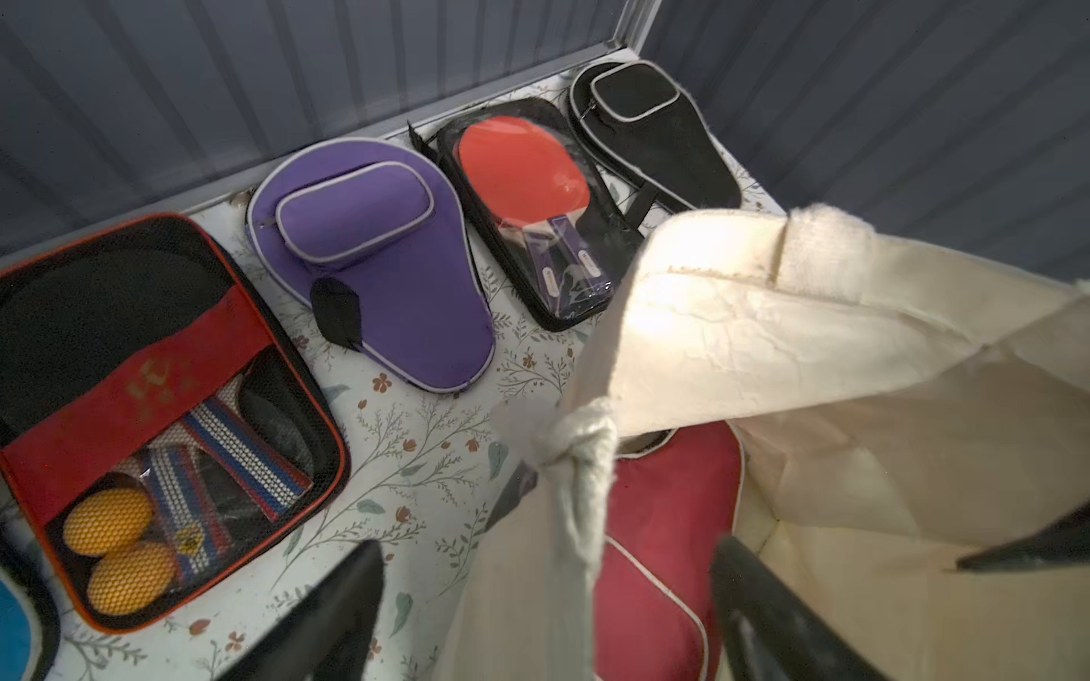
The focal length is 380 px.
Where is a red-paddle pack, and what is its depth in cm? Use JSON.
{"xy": [531, 196], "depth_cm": 43.3}
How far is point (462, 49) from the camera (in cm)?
46.9
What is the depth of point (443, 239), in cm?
39.8
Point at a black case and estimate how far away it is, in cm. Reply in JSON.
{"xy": [648, 129], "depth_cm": 51.8}
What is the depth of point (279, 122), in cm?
39.4
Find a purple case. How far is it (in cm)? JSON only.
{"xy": [377, 253], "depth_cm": 37.7}
